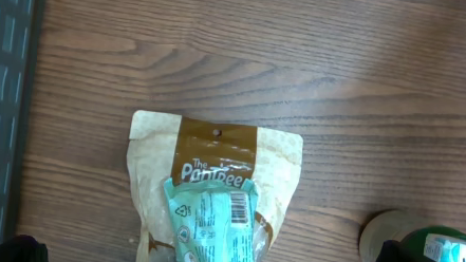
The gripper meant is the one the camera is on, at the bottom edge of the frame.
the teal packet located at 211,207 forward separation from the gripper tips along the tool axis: 5.6 in
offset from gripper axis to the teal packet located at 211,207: right by 0.2 in, down by 3.7 in
